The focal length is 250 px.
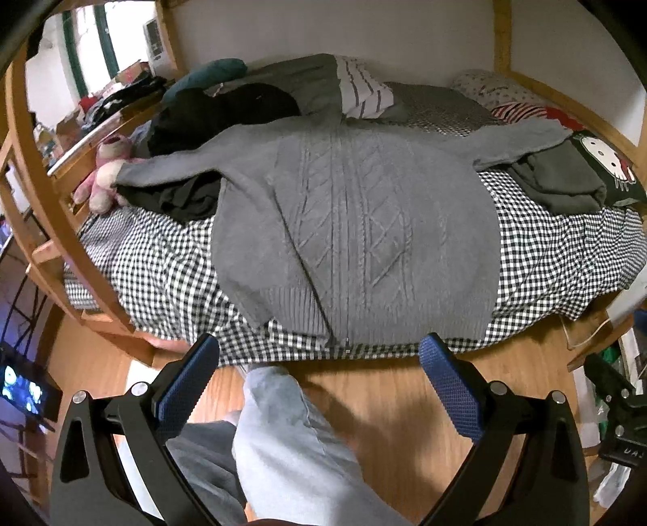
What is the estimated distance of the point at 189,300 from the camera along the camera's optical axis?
0.352 m

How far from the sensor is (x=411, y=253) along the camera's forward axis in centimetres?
36.4

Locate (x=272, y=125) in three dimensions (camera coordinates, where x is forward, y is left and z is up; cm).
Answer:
(55.1, 12.1, 36.8)

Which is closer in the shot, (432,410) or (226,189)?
(226,189)

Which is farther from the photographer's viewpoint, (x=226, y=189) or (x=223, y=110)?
(x=223, y=110)

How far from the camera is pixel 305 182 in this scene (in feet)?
1.451

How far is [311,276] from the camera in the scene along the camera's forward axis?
1.232ft

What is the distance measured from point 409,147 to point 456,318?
1.270 feet

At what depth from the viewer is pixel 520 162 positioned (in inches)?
15.77

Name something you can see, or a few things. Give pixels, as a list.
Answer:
- black-and-white checked bedspread (558, 251)
- grey cable-knit sweater (356, 227)

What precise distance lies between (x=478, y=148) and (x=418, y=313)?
42.6 cm

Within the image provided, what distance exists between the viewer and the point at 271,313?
357mm

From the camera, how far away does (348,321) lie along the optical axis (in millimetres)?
361

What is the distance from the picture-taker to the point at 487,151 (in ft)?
1.415

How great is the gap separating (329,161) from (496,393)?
50.3 centimetres

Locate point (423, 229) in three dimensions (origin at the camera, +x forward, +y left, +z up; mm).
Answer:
(370, -165, 66)

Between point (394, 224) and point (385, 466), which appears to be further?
point (385, 466)

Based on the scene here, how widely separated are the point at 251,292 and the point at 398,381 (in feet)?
1.779
